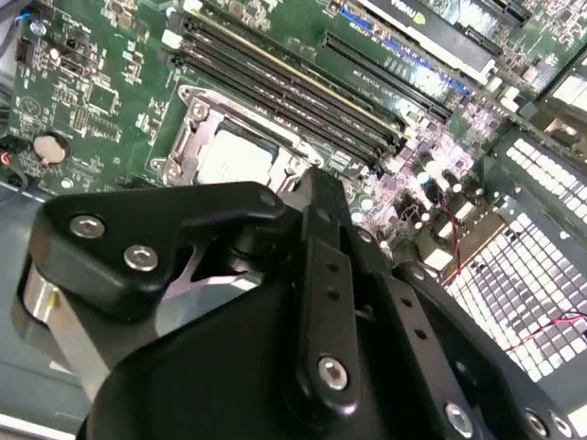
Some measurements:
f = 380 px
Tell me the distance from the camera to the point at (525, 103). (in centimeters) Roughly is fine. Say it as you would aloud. seventeen centimetres
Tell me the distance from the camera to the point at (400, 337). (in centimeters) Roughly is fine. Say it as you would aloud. eight centimetres
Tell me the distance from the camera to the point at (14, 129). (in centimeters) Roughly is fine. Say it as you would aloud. twenty-five centimetres
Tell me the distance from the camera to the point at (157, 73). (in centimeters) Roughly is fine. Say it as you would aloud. twenty-two centimetres
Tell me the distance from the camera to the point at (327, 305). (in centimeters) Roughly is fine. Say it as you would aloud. eight centimetres
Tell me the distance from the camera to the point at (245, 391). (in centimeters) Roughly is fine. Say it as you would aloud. six centimetres
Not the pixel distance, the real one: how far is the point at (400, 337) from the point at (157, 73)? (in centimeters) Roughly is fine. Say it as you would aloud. twenty-one centimetres
